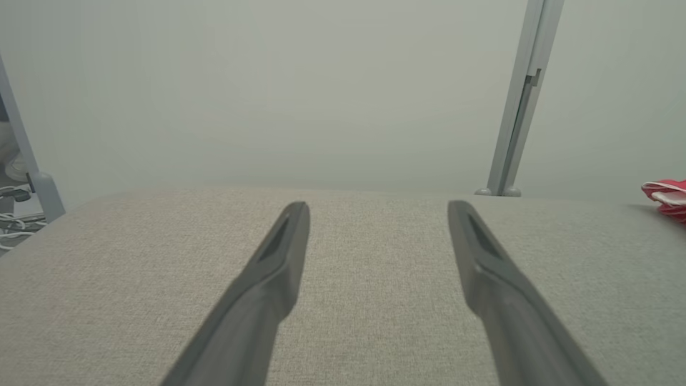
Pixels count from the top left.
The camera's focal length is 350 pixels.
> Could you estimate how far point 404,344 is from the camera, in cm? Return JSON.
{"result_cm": 23.6}
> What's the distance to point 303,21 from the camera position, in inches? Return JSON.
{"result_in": 25.0}
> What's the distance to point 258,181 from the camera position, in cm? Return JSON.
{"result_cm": 77.8}
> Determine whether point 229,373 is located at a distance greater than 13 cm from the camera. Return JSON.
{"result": false}
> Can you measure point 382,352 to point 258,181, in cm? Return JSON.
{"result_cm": 59.8}
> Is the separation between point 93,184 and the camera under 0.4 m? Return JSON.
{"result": false}
